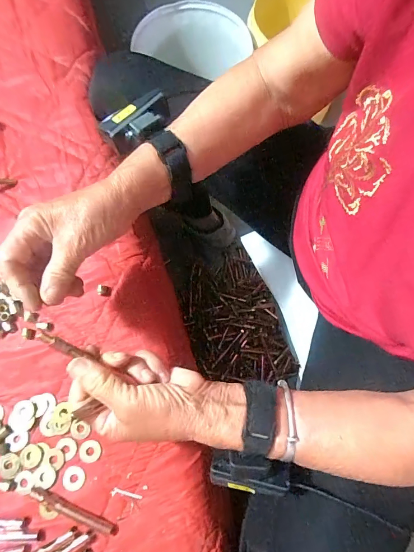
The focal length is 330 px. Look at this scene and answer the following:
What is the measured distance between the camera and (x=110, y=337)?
38.3 cm

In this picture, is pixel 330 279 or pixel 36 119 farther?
pixel 36 119

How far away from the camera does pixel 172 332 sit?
1.305ft

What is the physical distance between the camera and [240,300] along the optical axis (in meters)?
0.757

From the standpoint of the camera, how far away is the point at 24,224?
0.915 ft

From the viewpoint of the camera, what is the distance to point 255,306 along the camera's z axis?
29.30 inches

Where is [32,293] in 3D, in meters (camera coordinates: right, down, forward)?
(-0.143, 0.015, 0.285)

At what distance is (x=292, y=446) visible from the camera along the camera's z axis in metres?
0.271

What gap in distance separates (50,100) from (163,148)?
25.9cm

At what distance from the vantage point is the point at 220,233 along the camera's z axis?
0.803 meters

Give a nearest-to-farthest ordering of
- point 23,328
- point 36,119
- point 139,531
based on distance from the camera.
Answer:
point 139,531, point 23,328, point 36,119

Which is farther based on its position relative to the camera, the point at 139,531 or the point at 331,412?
the point at 139,531

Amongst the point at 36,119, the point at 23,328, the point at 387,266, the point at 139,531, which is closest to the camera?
the point at 387,266

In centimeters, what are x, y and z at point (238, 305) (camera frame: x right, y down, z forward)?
(7.4, 6.6, 74.9)

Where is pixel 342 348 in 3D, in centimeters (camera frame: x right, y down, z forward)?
(18.7, 10.0, 44.0)

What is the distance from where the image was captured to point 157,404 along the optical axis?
0.267 metres

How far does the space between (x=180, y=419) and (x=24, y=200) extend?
1.123 feet

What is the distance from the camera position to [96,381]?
0.883 feet

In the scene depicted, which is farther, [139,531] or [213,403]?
[139,531]

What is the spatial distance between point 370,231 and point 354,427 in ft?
0.553

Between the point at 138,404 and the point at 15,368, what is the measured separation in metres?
0.192

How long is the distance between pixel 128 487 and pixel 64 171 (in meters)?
0.375

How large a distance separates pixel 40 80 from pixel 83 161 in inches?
5.52
